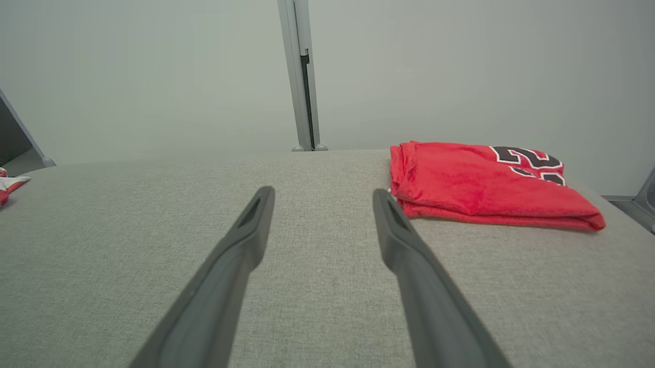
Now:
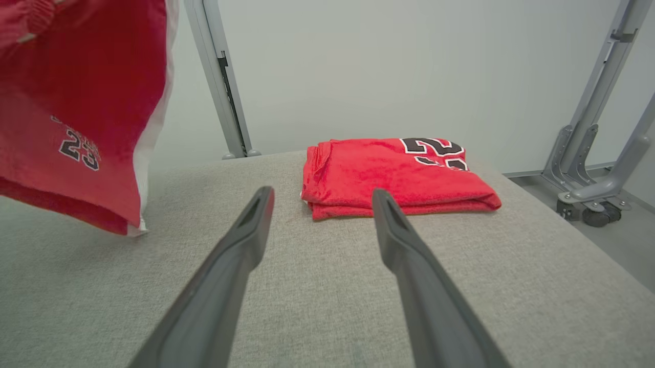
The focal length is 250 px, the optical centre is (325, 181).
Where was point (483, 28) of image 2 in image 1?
[582, 35]
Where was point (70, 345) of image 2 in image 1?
hidden
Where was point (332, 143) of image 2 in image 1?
[416, 144]
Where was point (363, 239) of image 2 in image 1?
[455, 242]
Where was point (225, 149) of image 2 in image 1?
[295, 142]
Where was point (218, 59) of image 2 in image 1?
[301, 56]
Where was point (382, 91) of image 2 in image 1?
[460, 95]
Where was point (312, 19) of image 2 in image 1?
[397, 20]
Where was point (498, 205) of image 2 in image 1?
[602, 226]
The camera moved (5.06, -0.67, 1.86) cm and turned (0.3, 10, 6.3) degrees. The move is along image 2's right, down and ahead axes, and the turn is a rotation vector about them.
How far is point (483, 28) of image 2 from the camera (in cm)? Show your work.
Match in image 1: (582, 35)
Lens distortion: too large to triangulate
Estimated depth ≈ 58.3 cm
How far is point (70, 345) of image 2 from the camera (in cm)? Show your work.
Match in image 1: hidden, so can't triangulate
Estimated depth ≈ 16.6 cm
